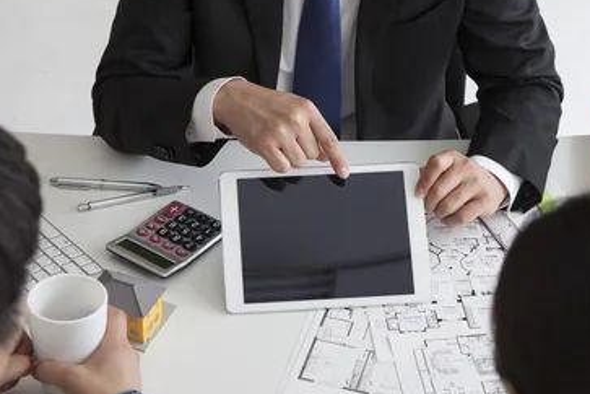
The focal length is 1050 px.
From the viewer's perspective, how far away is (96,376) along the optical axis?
1107 millimetres

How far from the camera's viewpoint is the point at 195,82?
147 centimetres

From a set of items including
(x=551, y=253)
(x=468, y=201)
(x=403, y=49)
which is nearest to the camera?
(x=551, y=253)

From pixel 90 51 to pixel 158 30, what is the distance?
1.39m

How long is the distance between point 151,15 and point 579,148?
66cm

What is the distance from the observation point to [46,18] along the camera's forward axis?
2.98m

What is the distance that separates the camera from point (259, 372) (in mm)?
1171

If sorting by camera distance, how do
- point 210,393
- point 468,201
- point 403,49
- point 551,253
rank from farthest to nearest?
point 403,49, point 468,201, point 210,393, point 551,253

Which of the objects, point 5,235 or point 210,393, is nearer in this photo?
point 5,235

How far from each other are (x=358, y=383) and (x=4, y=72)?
6.37 feet

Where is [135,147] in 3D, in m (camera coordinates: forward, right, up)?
(1.45, -0.22, 0.07)

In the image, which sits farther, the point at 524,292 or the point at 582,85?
the point at 582,85

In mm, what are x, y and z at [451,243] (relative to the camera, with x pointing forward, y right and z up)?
(1344, 201, -60)

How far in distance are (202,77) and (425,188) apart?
0.50 metres

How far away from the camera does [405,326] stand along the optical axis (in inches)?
48.4

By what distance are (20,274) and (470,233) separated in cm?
71

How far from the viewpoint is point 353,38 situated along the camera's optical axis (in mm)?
1621

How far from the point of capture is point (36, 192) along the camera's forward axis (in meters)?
0.83

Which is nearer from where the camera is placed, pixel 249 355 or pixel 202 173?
pixel 249 355

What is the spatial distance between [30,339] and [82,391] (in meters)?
0.10

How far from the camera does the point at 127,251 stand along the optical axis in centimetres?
130

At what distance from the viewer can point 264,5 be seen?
1.56 m

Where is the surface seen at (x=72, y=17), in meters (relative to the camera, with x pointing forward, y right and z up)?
(2.98, -0.63, 0.51)
